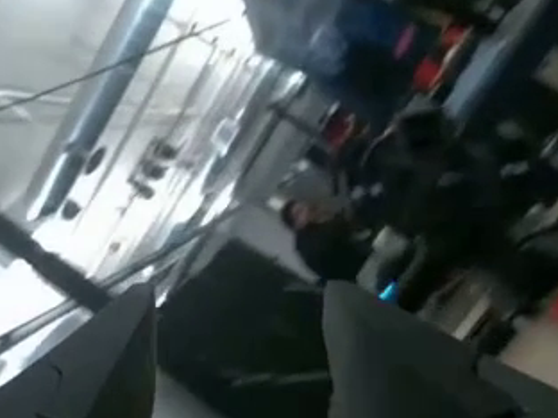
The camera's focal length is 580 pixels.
Find the distance between the spot at pixel x=394, y=65 and the camera.
4.0 feet.
I'm wondering how far the spot at pixel x=394, y=65 is from the spot at pixel x=448, y=399.
3.9 feet.
Depth estimate for the spot at pixel x=204, y=133, please.
15.8 feet.
From where this photo was taken, how far away is the spot at pixel x=394, y=388?
0.3 feet.
By how much does the camera's distance to the spot at pixel x=118, y=113 exceed its distance to the spot at pixel x=448, y=399?
13.1 feet.
Does the spot at pixel x=219, y=27 sit beyond the 6 feet mark from the camera? Return a boolean.
True
What distance is there between the spot at pixel x=204, y=133 and the spot at pixel x=219, y=27?
2.8 feet.
